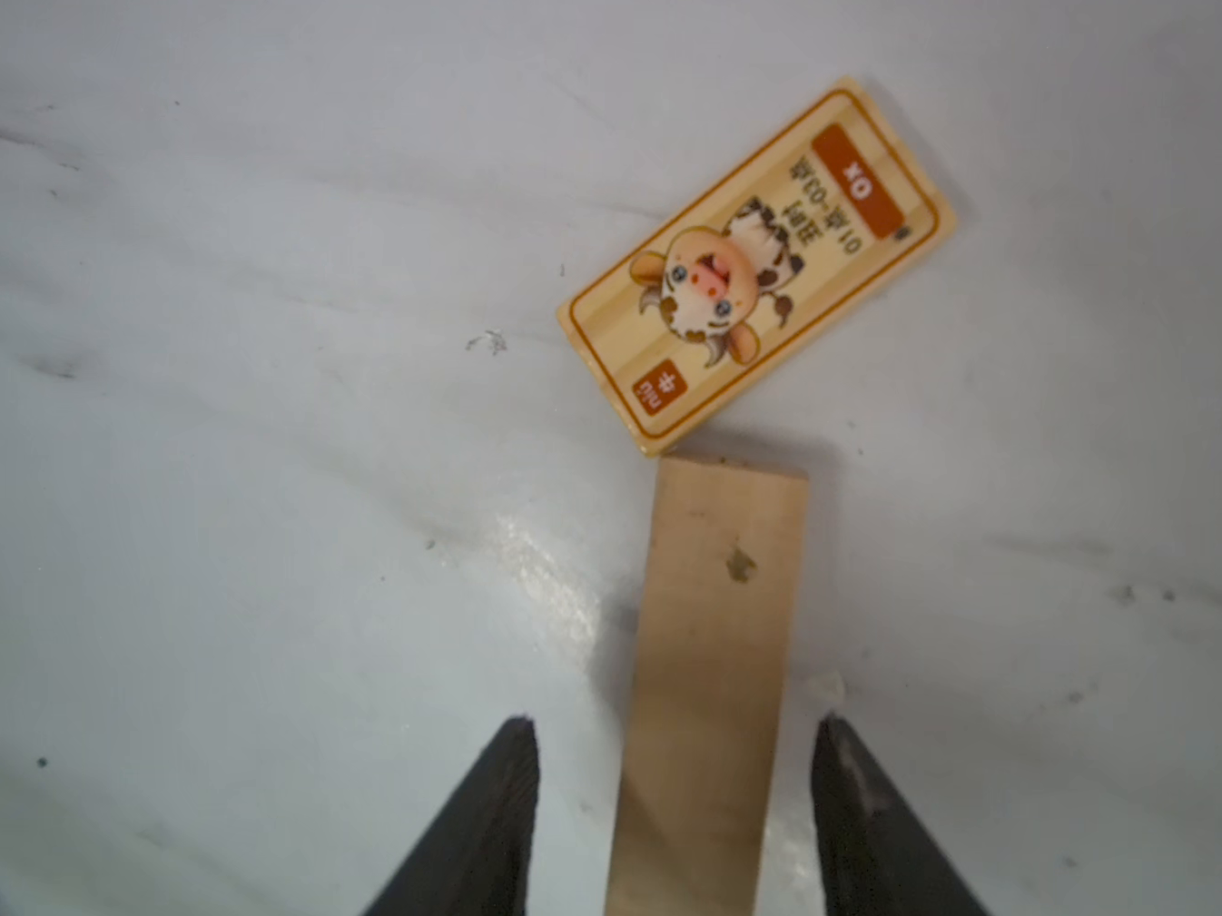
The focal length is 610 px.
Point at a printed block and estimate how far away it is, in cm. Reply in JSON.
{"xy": [753, 266], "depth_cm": 9.7}
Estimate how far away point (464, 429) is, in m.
0.121
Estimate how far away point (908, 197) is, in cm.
9.3
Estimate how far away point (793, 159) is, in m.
0.096
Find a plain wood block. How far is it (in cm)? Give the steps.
Position in the image: (708, 605)
Endpoints: (630, 701), (779, 720)
Apparent span = √((779 − 630)² + (720 − 701)²) = 150 px
Real span ≈ 2.4 cm
Distance = focal length × real span / apparent span = 610 × 2.4 / 150 = 9.8 cm
